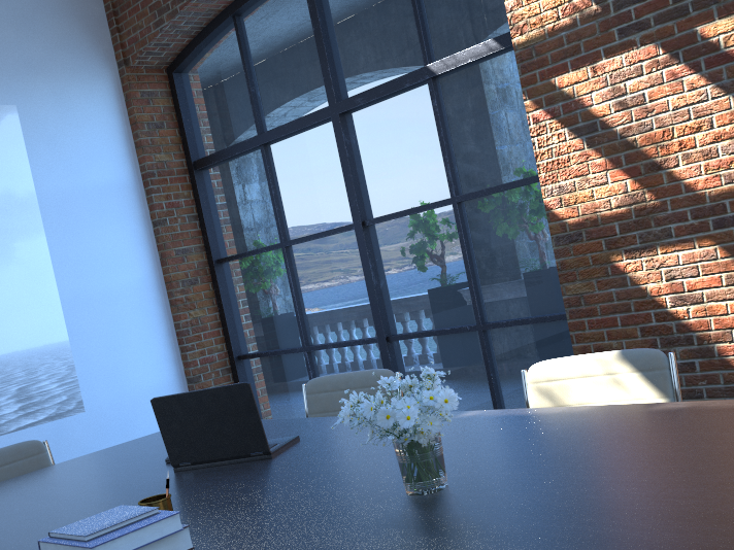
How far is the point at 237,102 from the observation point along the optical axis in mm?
7264

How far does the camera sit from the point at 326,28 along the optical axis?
6.47 meters

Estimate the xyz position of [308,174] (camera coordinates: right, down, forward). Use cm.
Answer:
(-43, -74, 683)

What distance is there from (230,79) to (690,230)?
4.12 meters

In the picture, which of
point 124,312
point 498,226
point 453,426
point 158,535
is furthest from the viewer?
point 124,312

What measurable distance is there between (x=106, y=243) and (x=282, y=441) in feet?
14.3

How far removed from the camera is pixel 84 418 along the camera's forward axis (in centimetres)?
682

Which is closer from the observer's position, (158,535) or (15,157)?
(158,535)

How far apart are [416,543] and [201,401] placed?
1.43 meters

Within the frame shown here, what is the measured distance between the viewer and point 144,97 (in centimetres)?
751

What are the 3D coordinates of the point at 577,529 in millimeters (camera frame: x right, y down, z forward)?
(402, 487, 1734)

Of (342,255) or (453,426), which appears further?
(342,255)

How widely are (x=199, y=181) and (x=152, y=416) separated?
199 centimetres

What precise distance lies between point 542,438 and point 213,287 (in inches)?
215

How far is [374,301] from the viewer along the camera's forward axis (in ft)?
21.2

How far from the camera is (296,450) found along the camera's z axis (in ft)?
10.3

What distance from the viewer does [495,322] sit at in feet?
19.0

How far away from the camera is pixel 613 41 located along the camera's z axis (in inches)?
178

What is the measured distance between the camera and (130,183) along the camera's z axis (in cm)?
741

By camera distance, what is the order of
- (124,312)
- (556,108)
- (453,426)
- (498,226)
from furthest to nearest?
(124,312), (498,226), (556,108), (453,426)

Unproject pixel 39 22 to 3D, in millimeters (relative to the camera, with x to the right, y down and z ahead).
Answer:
(-2517, -1943, 7059)

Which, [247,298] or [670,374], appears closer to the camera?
[670,374]

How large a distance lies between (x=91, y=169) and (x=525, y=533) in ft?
20.0
